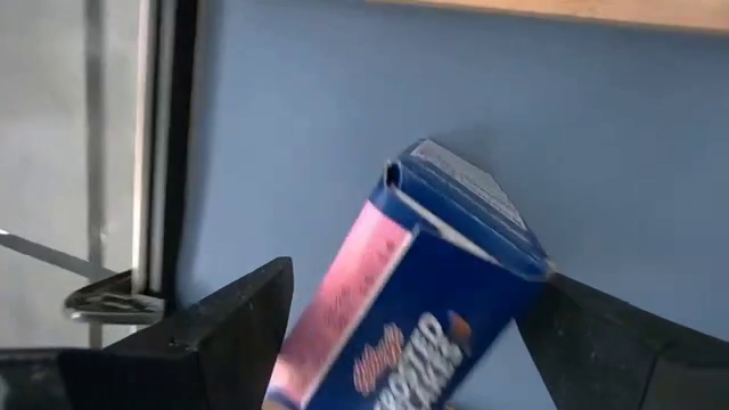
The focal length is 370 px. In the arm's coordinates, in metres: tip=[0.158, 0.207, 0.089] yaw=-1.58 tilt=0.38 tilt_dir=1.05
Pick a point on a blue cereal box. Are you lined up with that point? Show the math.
Blue cereal box: at (411, 297)
Where the gripper would land: (401, 272)
Offset right in the image ≈ 0.010 m
Offset up in the image ≈ 0.006 m (measured in the arm's xy plane; from this camera angle, the point appears below the landing spot)
Image right, in the arm's axes = (cos(yaw), sin(yaw)) = (cos(-1.58), sin(-1.58)) = (-0.009, -1.000)
Image up, in the arm's axes = (-sin(yaw), cos(yaw)) = (1.000, -0.009)
Move = offset right × image right + offset up × image up = 0.010 × (-0.009, -1.000) + 0.006 × (1.000, -0.009) = (0.006, -0.010) m
Target = tip + move = (0.158, 0.207) + (0.006, -0.010) = (0.164, 0.197) m
Distance to move = √(0.006² + (-0.010)²) = 0.012 m
Lined up (within 0.02 m)? 0.012 < 0.02, so yes
